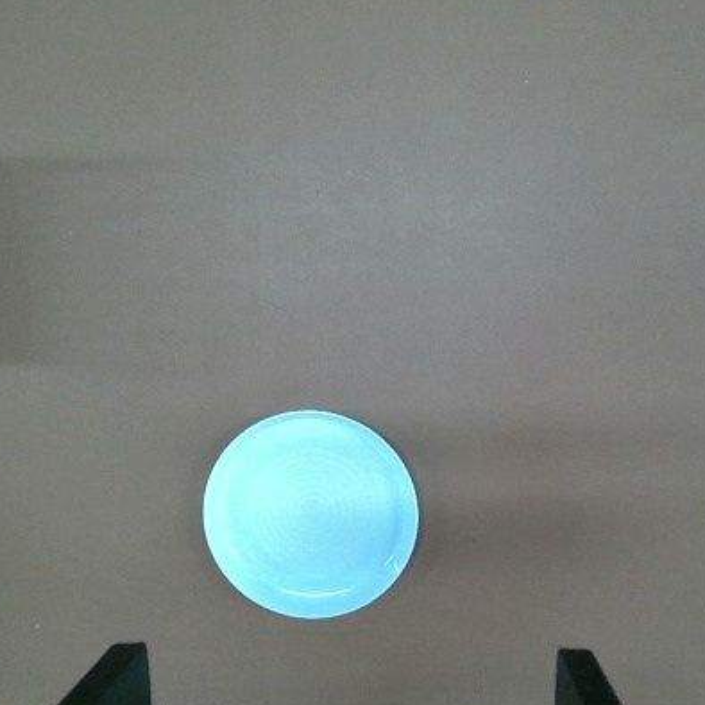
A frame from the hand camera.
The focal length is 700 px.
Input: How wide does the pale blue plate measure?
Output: about 18.6 centimeters
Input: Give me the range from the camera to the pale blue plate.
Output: about 61.3 centimeters
